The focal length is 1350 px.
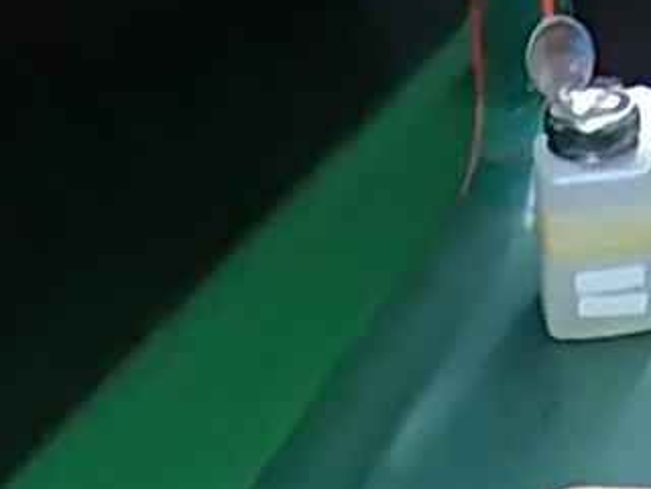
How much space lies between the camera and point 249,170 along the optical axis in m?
1.170

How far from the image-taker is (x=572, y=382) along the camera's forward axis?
566 millimetres

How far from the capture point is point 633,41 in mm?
802

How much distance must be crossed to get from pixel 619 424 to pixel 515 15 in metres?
0.231

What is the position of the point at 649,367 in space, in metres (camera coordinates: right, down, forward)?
(0.140, 0.054, 0.576)

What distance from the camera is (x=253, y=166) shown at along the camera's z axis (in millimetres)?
1166

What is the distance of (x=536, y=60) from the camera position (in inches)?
21.40

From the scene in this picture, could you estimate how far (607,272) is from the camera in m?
0.563

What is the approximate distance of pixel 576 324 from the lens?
1.894 ft

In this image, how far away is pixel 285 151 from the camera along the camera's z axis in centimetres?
116.9

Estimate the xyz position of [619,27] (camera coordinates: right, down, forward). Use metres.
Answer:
(0.176, -0.130, 0.795)

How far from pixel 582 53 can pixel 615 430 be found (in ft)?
0.513

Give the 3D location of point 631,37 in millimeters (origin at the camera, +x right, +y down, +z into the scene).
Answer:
(184, -125, 799)

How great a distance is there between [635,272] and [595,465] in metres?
0.083

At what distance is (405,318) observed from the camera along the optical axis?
0.664m
